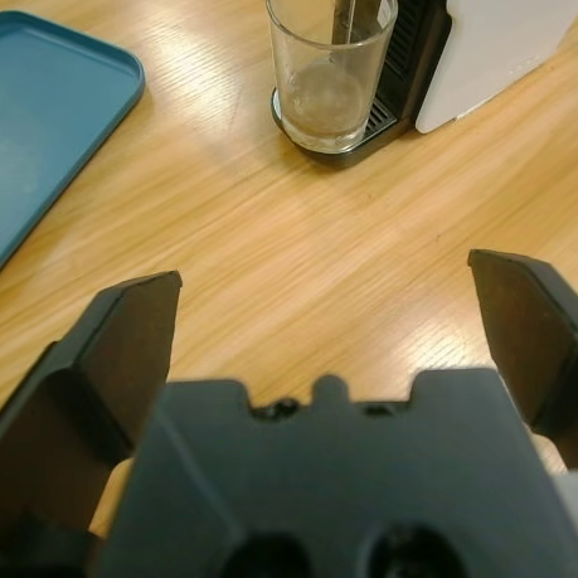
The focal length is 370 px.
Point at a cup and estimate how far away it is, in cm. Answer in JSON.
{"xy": [333, 20], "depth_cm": 24.9}
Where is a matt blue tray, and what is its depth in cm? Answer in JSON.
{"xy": [17, 105], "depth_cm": 29.1}
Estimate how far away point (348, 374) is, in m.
0.248
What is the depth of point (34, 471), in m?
0.064
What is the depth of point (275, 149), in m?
0.300
